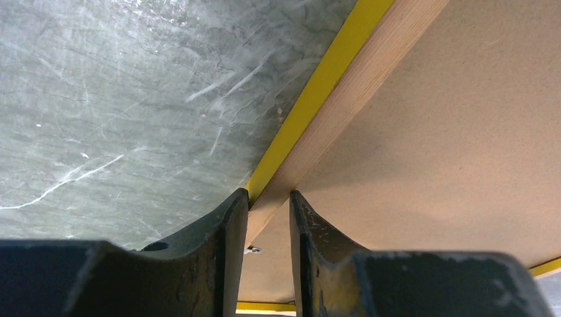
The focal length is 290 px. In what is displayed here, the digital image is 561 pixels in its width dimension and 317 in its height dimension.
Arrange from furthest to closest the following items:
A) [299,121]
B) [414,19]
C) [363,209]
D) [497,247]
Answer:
[497,247]
[363,209]
[299,121]
[414,19]

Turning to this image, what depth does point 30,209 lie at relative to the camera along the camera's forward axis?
0.167m

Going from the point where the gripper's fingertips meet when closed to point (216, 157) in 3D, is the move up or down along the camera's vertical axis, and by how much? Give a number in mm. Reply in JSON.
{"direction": "up", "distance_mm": 19}

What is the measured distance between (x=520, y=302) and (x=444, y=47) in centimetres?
10.3

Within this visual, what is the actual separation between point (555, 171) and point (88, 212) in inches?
11.40

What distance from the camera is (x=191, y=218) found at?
0.616ft

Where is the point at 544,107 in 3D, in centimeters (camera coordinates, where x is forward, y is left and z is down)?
(13.5, -12.6, -2.5)

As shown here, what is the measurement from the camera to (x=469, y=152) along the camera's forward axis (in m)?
0.155

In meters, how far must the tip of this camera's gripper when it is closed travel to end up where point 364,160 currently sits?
0.055

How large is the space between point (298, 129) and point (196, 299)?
0.258 ft

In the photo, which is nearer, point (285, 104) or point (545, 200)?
point (285, 104)

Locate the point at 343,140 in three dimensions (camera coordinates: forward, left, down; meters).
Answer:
(0.142, -0.031, -0.010)

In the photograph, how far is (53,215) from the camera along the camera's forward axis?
0.173m

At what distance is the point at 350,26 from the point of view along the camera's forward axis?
9.7 centimetres

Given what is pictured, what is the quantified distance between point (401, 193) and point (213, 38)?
0.469ft

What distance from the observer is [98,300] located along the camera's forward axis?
0.034m

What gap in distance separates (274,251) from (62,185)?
0.480ft

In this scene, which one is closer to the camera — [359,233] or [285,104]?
[285,104]

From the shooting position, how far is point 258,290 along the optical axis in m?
0.283

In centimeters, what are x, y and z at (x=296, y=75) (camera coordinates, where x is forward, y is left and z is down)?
(11.4, -0.7, -3.4)

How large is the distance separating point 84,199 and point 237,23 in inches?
5.40

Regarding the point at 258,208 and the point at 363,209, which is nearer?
the point at 258,208

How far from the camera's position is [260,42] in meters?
0.102

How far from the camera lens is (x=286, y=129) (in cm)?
13.0

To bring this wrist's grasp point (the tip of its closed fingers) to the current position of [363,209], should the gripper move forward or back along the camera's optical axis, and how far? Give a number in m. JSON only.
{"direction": "forward", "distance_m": 0.042}

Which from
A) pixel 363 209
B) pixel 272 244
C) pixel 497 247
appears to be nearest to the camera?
pixel 363 209

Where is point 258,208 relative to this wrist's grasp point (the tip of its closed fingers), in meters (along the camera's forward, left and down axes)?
(0.012, 0.006, 0.010)
